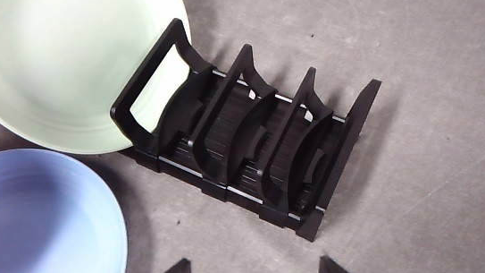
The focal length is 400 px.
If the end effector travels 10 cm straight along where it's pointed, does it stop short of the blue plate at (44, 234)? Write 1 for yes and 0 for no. 1
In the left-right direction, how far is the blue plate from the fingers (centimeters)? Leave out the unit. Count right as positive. -17.7
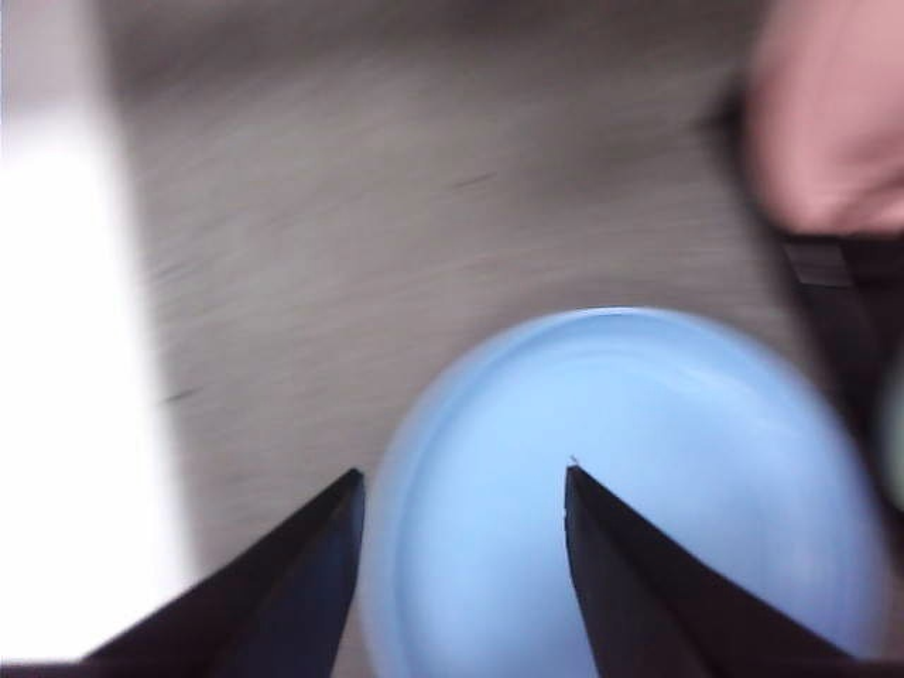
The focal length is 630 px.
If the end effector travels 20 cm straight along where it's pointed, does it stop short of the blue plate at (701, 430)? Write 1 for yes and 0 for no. 0
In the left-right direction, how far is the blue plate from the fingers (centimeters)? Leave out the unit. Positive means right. 10.4
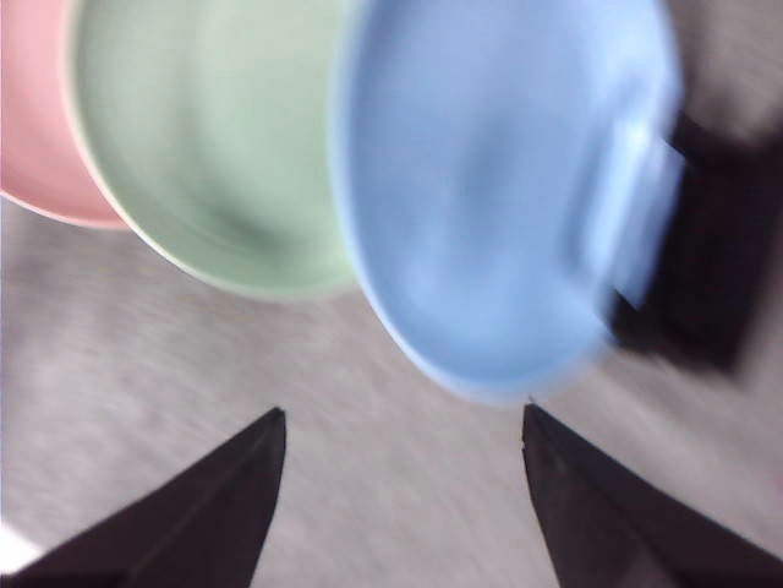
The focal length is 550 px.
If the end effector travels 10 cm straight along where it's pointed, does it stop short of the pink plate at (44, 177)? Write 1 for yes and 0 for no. 1
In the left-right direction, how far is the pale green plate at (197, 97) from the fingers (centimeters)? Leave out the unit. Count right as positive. -10.5
